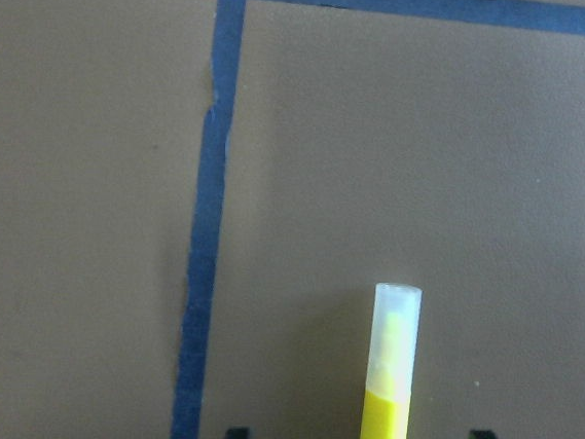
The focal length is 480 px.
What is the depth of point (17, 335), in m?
0.168
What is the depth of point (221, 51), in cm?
16.9
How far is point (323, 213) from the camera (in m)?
0.170
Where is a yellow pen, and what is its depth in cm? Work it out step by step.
Pixel: (390, 358)
Edges: (368, 360), (413, 365)
Apparent span = √((413 - 368)² + (365 - 360)²) = 45 px
Physical span ≈ 1.5 cm
Depth = focal length · physical span / apparent span = 480 · 1.5 / 45 = 16.0 cm
